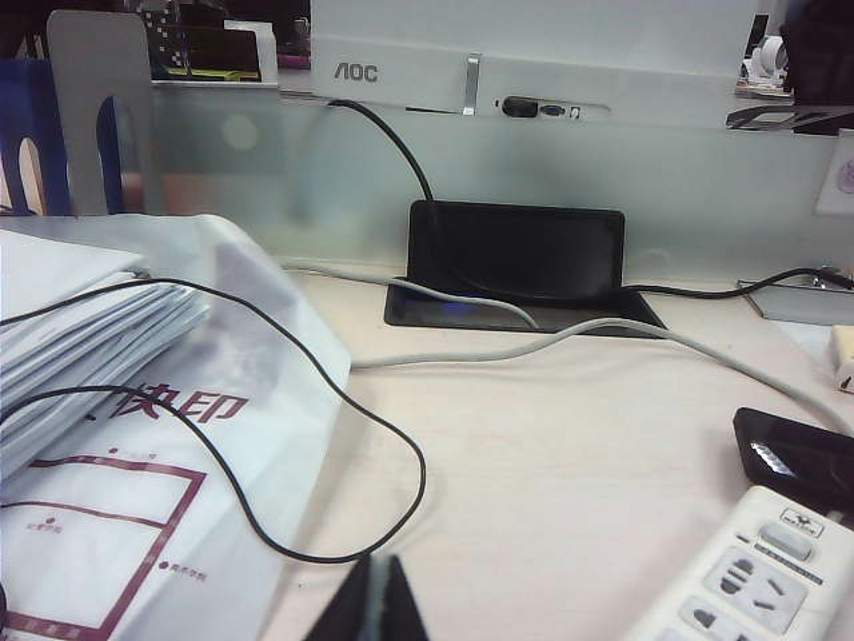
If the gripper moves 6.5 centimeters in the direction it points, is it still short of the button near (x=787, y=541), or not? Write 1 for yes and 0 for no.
1

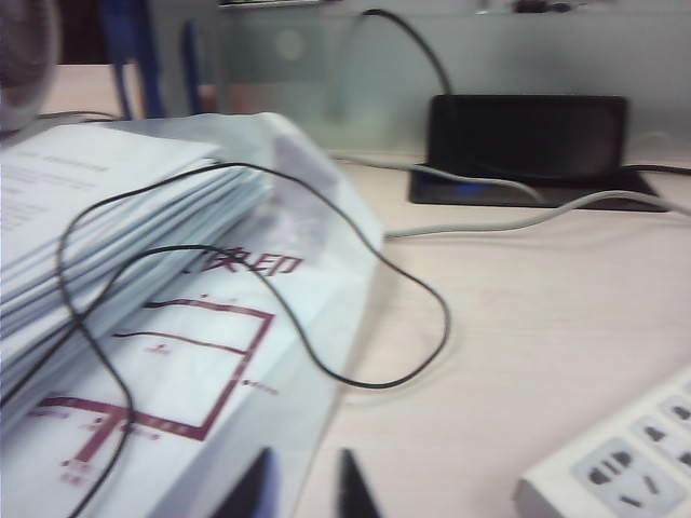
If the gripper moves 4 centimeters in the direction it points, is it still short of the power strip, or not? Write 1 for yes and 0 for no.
1

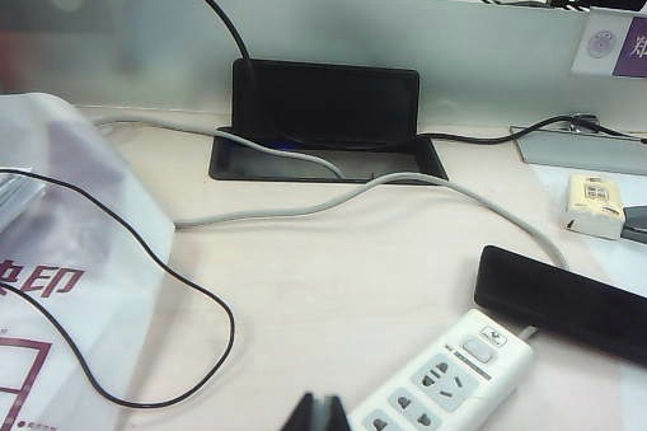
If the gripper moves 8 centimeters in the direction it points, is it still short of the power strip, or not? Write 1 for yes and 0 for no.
1

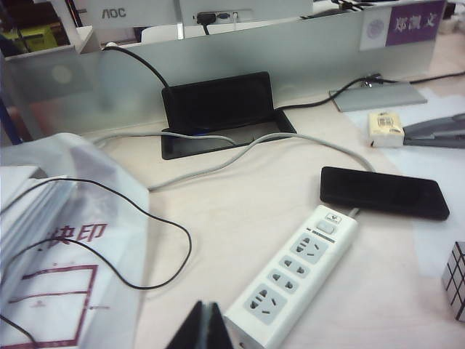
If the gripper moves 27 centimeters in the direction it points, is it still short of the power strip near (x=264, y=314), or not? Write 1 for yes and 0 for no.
0

